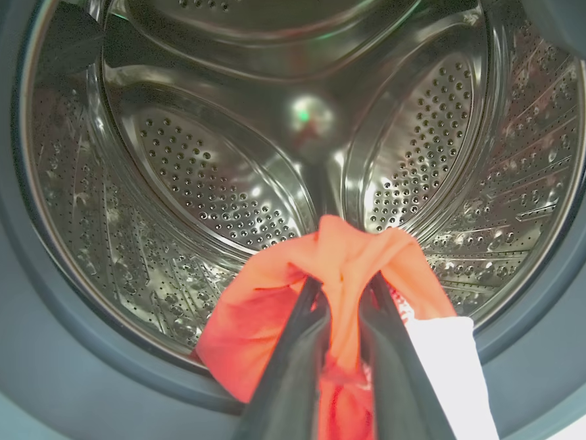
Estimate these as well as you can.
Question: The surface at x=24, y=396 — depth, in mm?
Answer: approx. 176mm

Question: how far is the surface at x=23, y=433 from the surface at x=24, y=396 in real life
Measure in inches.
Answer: approx. 1.0in

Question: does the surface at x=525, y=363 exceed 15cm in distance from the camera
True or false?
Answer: true

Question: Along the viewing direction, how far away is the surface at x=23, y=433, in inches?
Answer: approx. 7.1in

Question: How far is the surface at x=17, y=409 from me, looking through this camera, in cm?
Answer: approx. 17.5cm

